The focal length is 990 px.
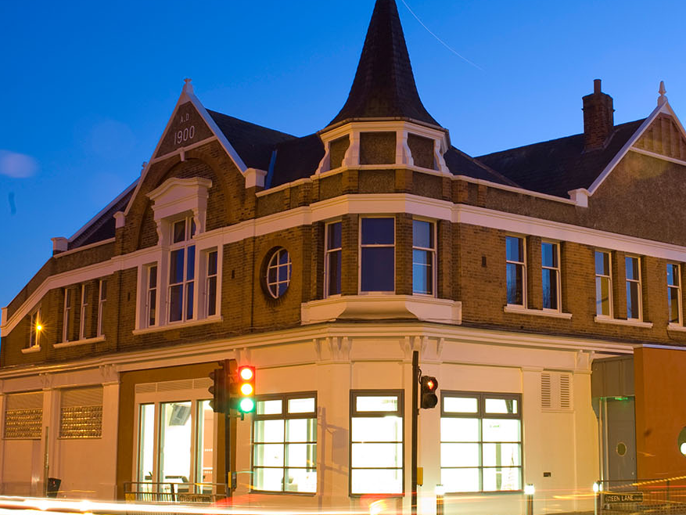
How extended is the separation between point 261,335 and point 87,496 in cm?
1065

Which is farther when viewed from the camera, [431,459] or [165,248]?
[165,248]

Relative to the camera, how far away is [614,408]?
90.8 ft

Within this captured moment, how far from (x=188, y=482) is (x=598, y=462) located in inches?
454

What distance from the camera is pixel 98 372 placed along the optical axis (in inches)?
1361

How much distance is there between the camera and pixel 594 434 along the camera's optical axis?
90.5 feet

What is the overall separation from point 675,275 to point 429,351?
436 inches

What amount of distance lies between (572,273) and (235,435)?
1059 centimetres

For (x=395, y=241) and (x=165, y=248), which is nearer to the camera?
(x=395, y=241)

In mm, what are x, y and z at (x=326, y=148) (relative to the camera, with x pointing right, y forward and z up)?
(-434, 27091, 2956)

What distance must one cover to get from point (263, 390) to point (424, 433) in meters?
5.15

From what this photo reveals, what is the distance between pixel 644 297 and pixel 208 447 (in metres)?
14.0

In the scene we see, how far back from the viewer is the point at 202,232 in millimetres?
30578

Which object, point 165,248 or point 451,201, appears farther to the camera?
point 165,248

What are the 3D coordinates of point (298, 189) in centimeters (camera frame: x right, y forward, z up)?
(-118, 2684, 181)

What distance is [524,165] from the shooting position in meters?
34.6

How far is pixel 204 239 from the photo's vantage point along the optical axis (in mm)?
30412

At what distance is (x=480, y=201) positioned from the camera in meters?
26.4

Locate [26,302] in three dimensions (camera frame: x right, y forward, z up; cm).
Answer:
(-1268, 4089, -182)

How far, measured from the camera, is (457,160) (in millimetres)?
30511

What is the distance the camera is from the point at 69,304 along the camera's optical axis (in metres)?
38.1
